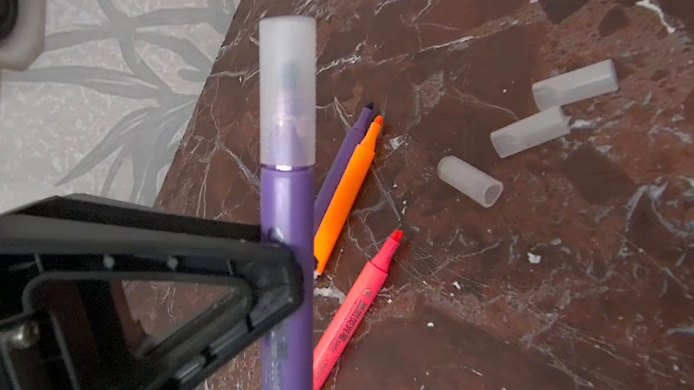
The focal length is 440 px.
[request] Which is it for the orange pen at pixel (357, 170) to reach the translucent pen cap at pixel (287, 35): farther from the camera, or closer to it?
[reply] closer
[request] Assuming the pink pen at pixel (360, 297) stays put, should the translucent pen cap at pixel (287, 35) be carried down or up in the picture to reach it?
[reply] down
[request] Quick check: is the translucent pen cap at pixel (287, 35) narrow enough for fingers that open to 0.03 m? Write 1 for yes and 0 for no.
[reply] 1
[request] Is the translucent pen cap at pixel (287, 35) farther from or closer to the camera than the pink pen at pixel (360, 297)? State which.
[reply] closer
